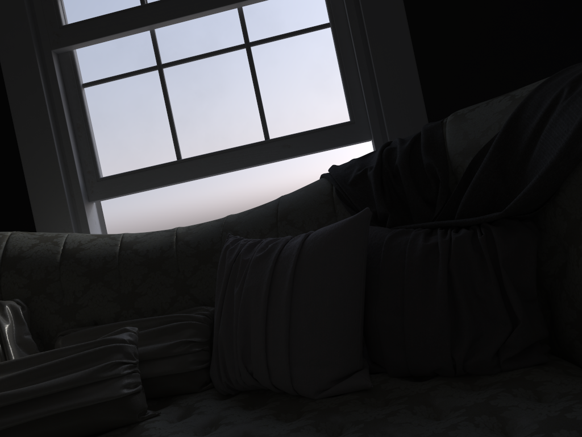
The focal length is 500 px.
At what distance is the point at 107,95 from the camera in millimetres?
2405

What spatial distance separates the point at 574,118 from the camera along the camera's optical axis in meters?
1.12

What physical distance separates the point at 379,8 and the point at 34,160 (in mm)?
1702

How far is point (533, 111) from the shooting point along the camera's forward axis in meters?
1.27

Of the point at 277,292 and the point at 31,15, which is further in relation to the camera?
the point at 31,15

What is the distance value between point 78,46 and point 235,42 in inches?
29.0

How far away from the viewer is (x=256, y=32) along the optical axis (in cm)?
233

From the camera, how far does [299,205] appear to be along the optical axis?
1728 millimetres

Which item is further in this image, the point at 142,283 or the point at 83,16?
the point at 83,16

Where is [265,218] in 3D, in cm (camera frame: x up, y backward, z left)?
(4, -176, 9)

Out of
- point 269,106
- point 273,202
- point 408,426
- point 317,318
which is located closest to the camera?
point 408,426

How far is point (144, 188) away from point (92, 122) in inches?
16.2

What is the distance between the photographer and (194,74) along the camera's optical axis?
236cm

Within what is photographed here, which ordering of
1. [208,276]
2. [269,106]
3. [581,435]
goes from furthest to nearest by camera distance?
[269,106] > [208,276] > [581,435]

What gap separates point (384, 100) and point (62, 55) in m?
1.53

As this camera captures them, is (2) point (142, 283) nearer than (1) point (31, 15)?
Yes

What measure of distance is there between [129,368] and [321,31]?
1684mm

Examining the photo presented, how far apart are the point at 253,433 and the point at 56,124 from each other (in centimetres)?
187

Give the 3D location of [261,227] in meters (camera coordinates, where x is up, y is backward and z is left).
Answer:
(0.00, -1.73, 0.10)

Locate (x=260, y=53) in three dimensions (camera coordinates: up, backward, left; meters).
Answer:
(0.81, -2.33, 0.14)

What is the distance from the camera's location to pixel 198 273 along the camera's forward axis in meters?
1.71

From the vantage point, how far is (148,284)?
5.64 feet

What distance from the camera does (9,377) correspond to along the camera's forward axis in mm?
1294
